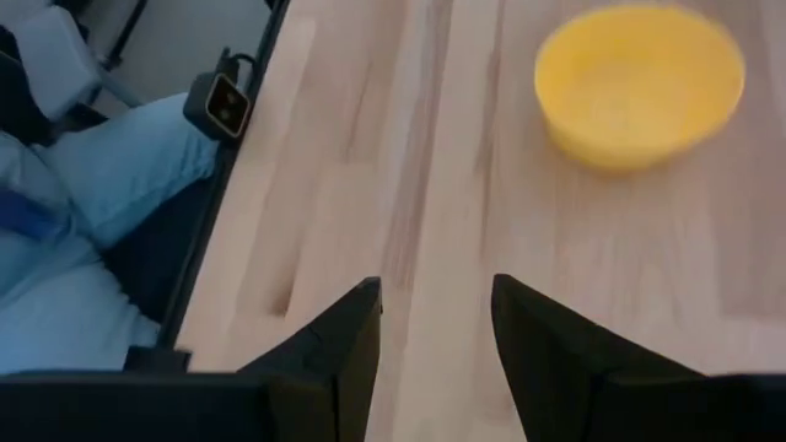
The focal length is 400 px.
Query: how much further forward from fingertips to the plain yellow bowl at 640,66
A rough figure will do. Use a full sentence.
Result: Measured along the approach axis, the fingertips are short of the plain yellow bowl at 640,66 by 0.22 meters.
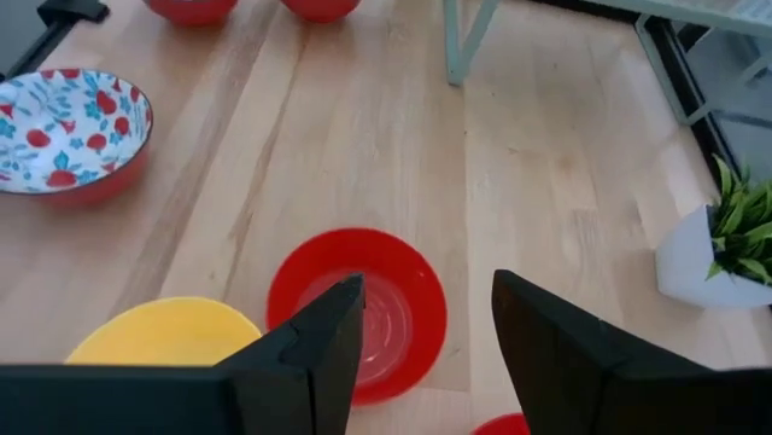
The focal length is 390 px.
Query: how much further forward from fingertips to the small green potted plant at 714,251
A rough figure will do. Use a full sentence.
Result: Measured along the approach axis, the fingertips are short of the small green potted plant at 714,251 by 0.17 meters.
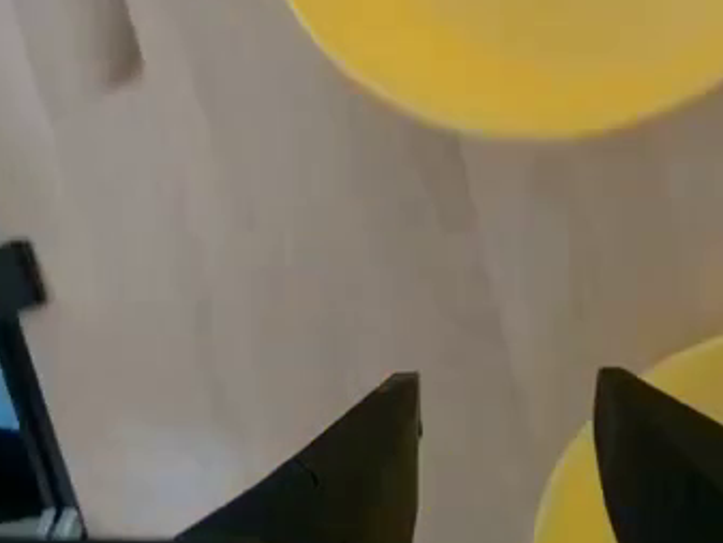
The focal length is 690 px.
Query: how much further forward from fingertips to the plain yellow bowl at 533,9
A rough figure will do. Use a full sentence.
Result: Measured along the approach axis, the fingertips are short of the plain yellow bowl at 533,9 by 0.08 meters.
